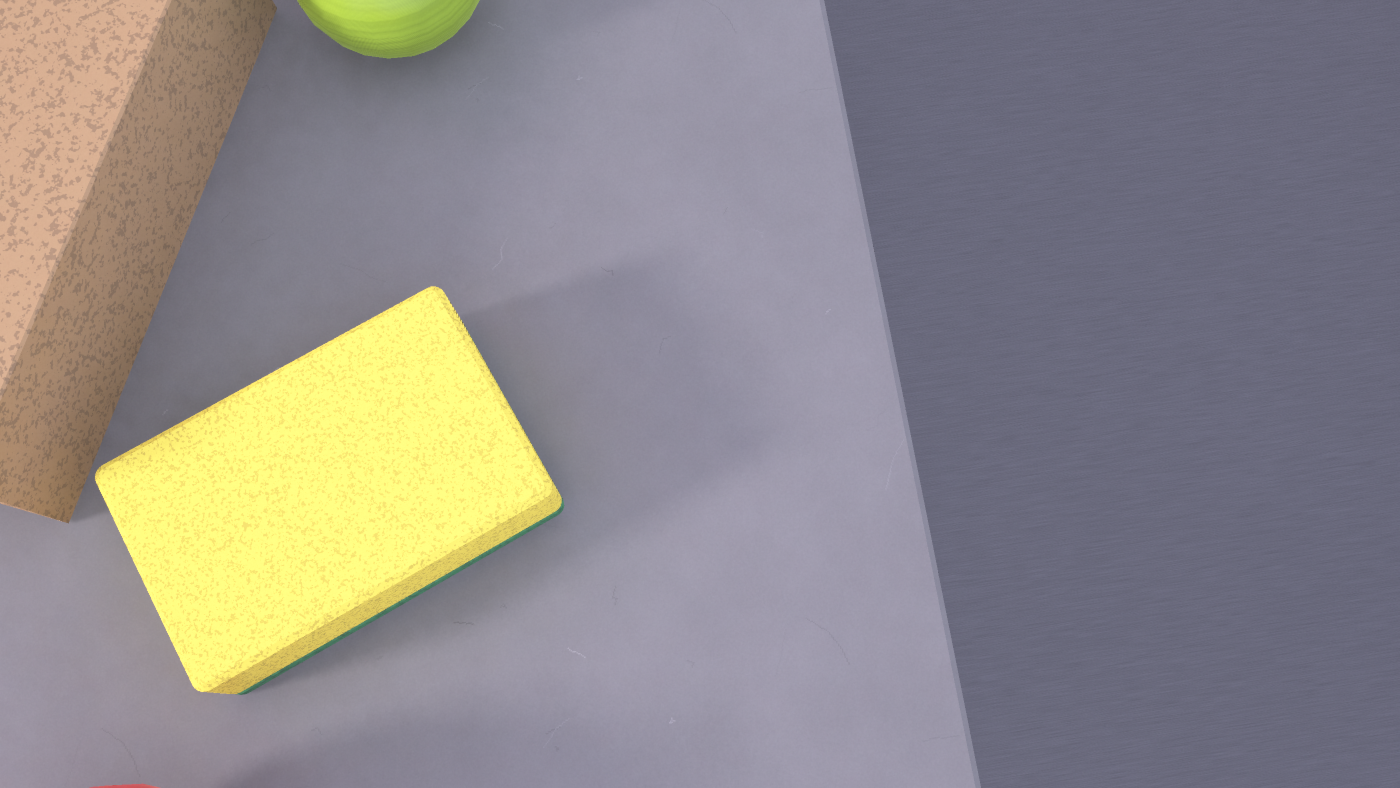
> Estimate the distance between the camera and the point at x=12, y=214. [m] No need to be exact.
0.37 m
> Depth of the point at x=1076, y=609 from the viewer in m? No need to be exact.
1.05 m
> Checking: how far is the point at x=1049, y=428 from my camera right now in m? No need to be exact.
1.09 m
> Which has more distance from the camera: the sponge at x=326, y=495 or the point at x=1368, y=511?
The point at x=1368, y=511
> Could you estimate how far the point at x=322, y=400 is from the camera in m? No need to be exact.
0.38 m
